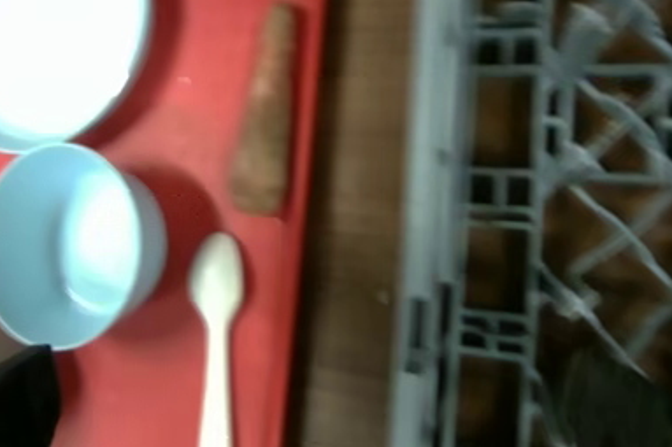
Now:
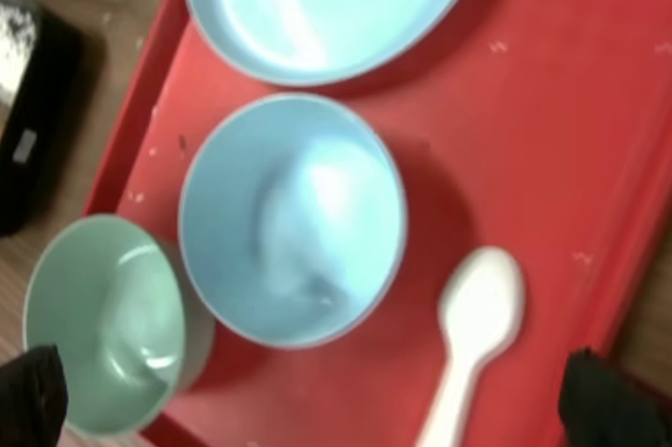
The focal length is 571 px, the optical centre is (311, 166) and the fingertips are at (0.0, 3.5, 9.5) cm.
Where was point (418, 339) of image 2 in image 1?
[183, 323]
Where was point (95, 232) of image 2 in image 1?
out of view
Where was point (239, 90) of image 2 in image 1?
[10, 166]
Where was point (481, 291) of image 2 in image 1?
[214, 269]
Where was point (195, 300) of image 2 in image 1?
[13, 347]
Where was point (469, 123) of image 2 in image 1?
[181, 141]
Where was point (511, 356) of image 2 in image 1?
[247, 311]
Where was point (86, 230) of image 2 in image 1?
out of view
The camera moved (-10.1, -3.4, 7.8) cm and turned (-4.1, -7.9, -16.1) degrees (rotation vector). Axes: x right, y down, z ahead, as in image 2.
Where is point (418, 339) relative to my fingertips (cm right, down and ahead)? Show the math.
In image 1: (183, 323)
Lens distortion: small
With the camera's turn undone = (183, 323) rotated by (4.1, 7.9, 16.1) degrees = (233, 248)
Parallax in x = 233 - 418 = -185 px
Pixels from centre = 233 - 311 = -78 px
Depth = (focal length × move right - pixels from centre × move ahead) / parallax = (571 × (-10.1) - (-78) × 7.8) / (-185) = (-5767.1 - (-608.4)) / (-185) = -5158.7 / (-185) = 27.9 cm
Right of the camera = (x - centre x) × depth / focal length = (418 - 311) × 27.9 / 571 = 5.2 cm
Down from the camera = (y - centre y) × depth / focal length = (339 - 166) × 27.9 / 571 = 8.5 cm
Offset = (right, down, depth) - fingertips = (5.2, 8.5, 27.9) - (0.0, 3.5, 9.5) = (5.2, 5.0, 18.4) cm
Is that point where the fingertips would close? no
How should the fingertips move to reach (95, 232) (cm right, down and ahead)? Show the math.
In image 1: out of view, so can't triangulate
Estimated depth ≈ 33.0 cm
Right of the camera = (x - centre x) × depth / focal length = (95 - 311) × 33.0 / 571 = -12.5 cm
Down from the camera = (y - centre y) × depth / focal length = (232 - 166) × 33.0 / 571 = 3.8 cm
Offset = (right, down, depth) - fingertips = (-12.5, 3.8, 33.0) - (0.0, 3.5, 9.5) = (-12.5, 0.3, 23.5) cm
Is that point where the fingertips would close? no
